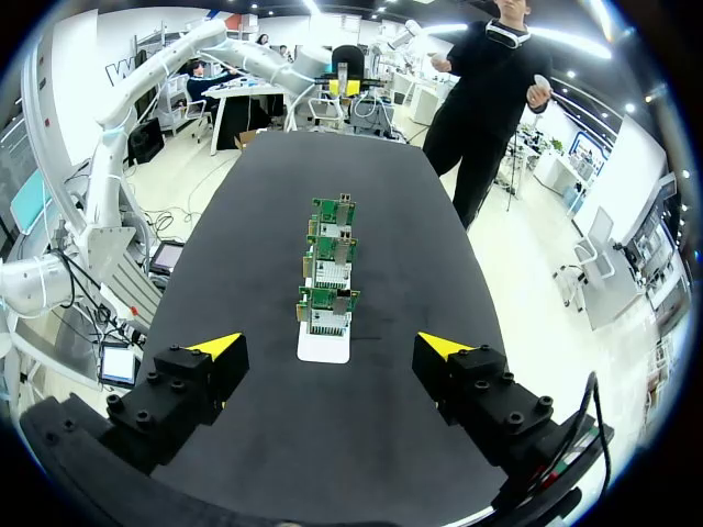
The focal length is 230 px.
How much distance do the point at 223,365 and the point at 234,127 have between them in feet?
8.85

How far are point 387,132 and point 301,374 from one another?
2786 millimetres

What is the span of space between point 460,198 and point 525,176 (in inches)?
126.53

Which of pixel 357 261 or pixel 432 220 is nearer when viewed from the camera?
pixel 357 261

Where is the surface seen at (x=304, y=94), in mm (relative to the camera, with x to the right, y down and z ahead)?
(-94, -446, 523)

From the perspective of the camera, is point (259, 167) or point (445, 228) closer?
point (445, 228)

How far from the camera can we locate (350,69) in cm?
36.2

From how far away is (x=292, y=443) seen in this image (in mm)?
242

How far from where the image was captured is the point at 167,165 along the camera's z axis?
2.05 metres

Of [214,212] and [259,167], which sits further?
[259,167]

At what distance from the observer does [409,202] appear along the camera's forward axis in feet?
1.94

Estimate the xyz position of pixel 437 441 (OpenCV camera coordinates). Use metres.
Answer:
(0.150, 0.282, 0.245)

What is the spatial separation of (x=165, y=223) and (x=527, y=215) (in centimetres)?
375.8

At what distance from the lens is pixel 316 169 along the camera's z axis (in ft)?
2.14

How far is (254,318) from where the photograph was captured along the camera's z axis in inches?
14.18

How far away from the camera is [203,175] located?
6.280 feet

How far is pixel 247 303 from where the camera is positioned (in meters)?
0.38

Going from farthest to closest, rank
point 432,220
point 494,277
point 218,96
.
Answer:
point 218,96 > point 494,277 > point 432,220

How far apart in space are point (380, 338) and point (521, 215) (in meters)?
2.76

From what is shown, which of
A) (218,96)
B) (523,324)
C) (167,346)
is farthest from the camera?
(218,96)

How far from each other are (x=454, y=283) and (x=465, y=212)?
3.135ft

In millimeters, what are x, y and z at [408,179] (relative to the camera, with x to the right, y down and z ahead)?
(212, -238, 666)

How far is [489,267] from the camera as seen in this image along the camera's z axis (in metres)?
1.53
